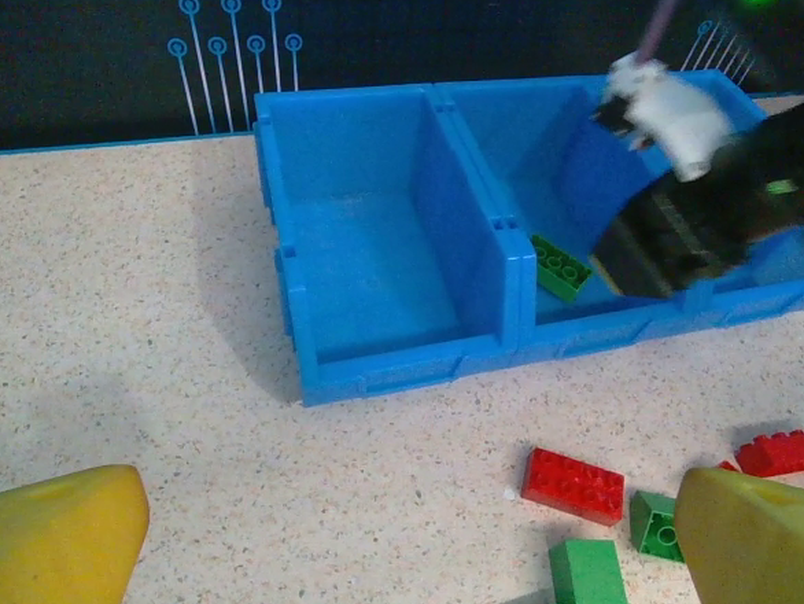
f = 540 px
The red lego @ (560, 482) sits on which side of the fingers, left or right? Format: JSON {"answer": "right"}
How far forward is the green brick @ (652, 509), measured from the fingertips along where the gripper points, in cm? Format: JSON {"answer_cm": 18.1}
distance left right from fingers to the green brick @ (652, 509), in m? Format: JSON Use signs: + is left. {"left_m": -0.160}
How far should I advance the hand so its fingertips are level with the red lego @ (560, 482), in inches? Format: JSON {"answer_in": 7.8}
